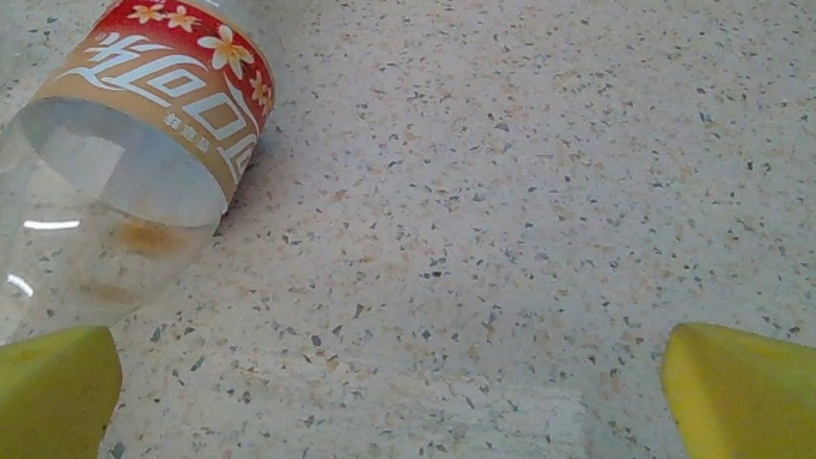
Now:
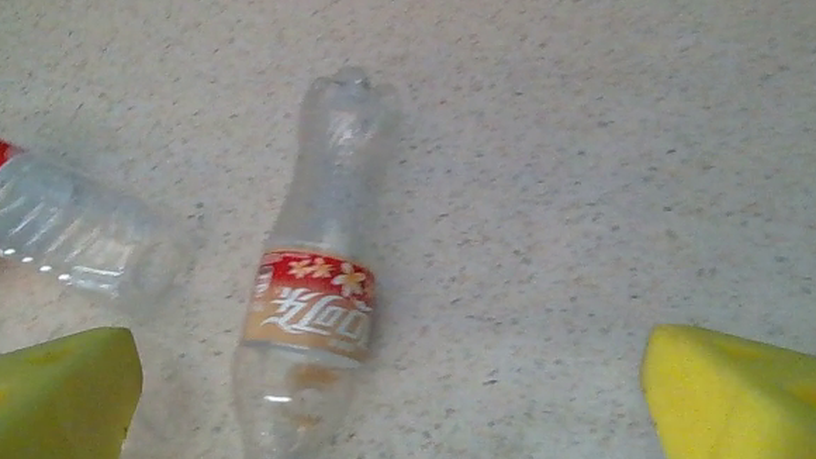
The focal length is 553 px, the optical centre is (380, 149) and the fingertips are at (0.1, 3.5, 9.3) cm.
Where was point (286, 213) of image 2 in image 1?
out of view
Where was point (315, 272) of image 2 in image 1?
[172, 21]
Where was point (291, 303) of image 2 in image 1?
[117, 51]
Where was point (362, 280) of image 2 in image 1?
[247, 63]
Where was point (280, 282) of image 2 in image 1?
[109, 27]
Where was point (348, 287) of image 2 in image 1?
[221, 59]
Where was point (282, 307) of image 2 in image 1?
[98, 56]
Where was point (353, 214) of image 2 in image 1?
out of view
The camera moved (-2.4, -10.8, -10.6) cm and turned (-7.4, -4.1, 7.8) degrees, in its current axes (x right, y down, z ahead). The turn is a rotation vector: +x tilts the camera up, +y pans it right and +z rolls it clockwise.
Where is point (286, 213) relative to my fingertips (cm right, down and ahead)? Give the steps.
Match in image 1: out of view, so can't triangulate
Depth by eye ≈ 29.2 cm
Right of the camera = (x − centre x) × depth ÷ focal length = (286 − 380) × 29.2 ÷ 553 = -5.0 cm
Down from the camera = (y − centre y) × depth ÷ focal length = (213 − 149) × 29.2 ÷ 553 = 3.4 cm
Offset = (right, down, depth) − fingertips = (-5.0, 3.4, 29.2) − (0.1, 3.5, 9.3) = (-5.1, -0.1, 19.9) cm
Is that point where the fingertips would close? no
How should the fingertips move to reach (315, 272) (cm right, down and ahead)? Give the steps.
Match in image 1: (172, 21)
Lens distortion: small
Corrected for the turn = (172, 21) rotated by (7.4, 4.1, -7.8) degrees = (189, -25)
Parallax in y = -25 − 272 = -297 px
Pixels from centre = -25 − 149 = -174 px
Depth = (focal length × move down − pixels from centre × move ahead) ÷ parallax = (553 × (-10.8) − (-174) × (-10.6)) ÷ (-297) = (-5972.4 − 1844.4) ÷ (-297) = -7816.8 ÷ (-297) = 26.3 cm
Right of the camera = (x − centre x) × depth ÷ focal length = (315 − 380) × 26.3 ÷ 553 = -3.1 cm
Down from the camera = (y − centre y) × depth ÷ focal length = (272 − 149) × 26.3 ÷ 553 = 5.8 cm
Offset = (right, down, depth) − fingertips = (-3.1, 5.8, 26.3) − (0.1, 3.5, 9.3) = (-3.2, 2.3, 17.0) cm
Is that point where the fingertips would close? no
